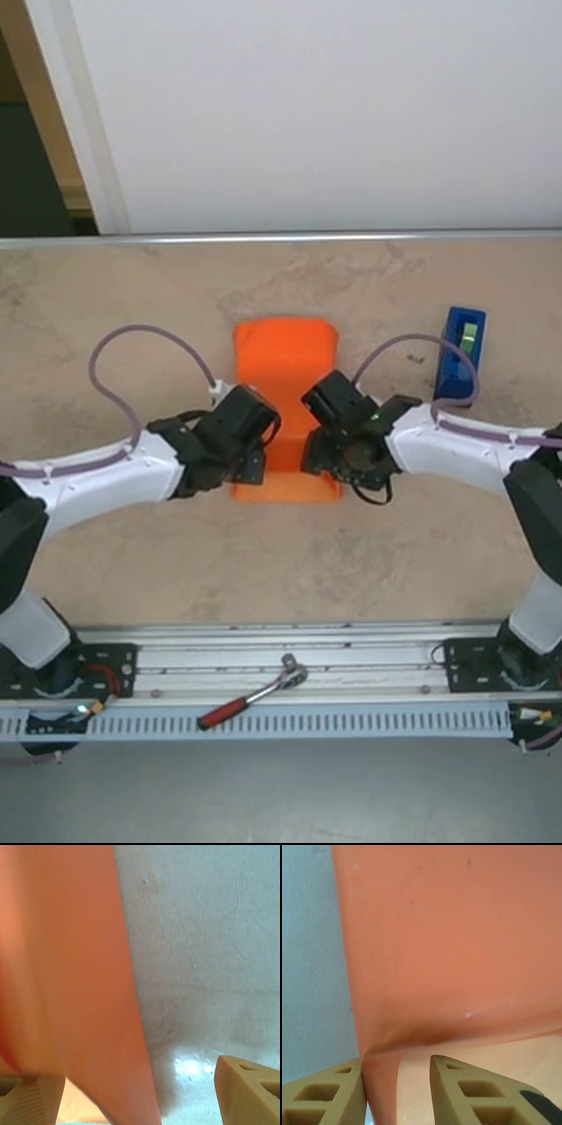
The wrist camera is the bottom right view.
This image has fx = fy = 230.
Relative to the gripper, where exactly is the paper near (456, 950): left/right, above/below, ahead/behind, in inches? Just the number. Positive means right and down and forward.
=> [+1.4, -1.2, +2.4]
